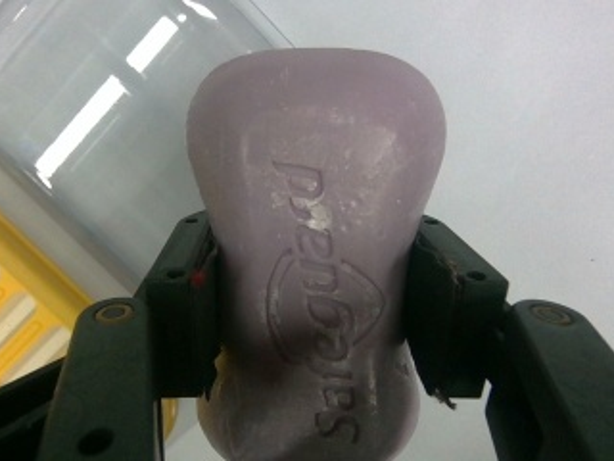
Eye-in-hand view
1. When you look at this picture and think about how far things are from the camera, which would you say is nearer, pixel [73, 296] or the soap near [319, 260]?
The soap near [319, 260].
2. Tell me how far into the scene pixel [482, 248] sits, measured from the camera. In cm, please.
~16 centimetres.
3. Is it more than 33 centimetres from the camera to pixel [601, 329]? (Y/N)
N.
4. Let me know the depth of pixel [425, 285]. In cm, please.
~8 centimetres.
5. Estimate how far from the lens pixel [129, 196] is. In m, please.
~0.15 metres.
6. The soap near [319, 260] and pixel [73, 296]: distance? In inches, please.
~3 inches.
